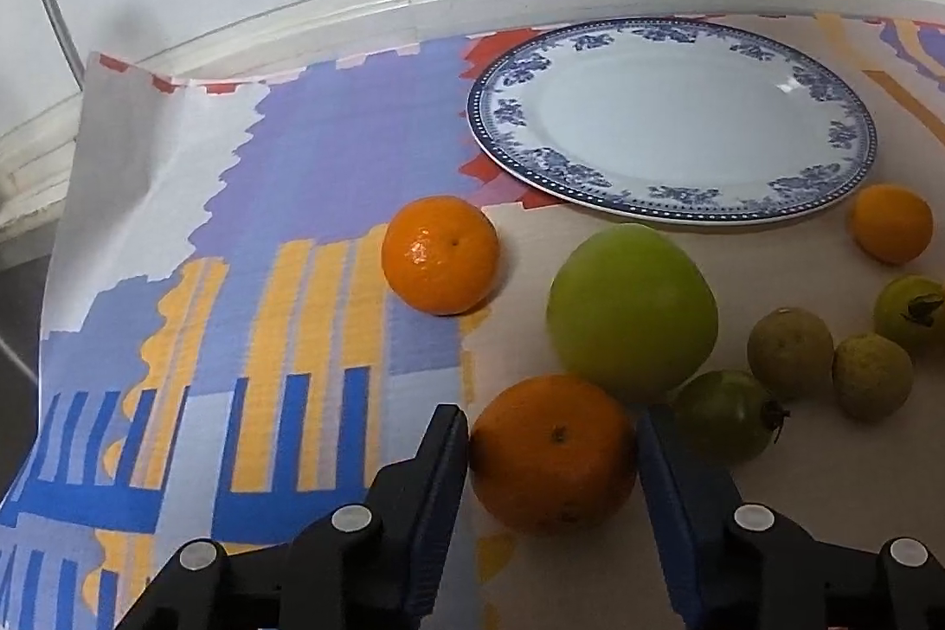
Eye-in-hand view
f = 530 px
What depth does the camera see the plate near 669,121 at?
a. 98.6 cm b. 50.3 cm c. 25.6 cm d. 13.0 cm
c
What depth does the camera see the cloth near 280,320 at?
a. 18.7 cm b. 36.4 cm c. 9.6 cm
a
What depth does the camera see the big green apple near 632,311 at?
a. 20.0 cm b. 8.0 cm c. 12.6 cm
c
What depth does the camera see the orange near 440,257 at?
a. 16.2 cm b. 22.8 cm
a
